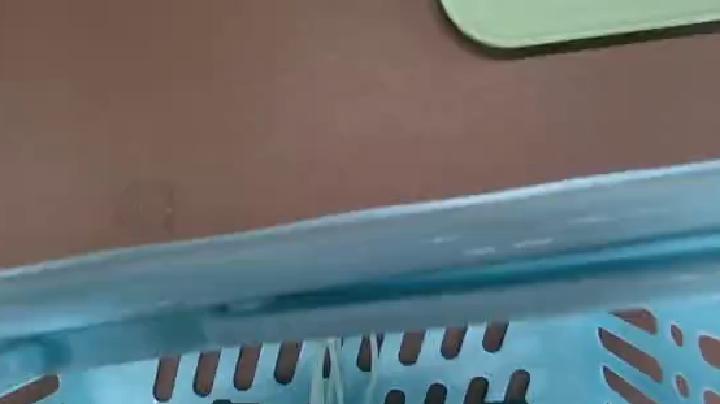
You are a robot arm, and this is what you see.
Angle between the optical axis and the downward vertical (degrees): 5°
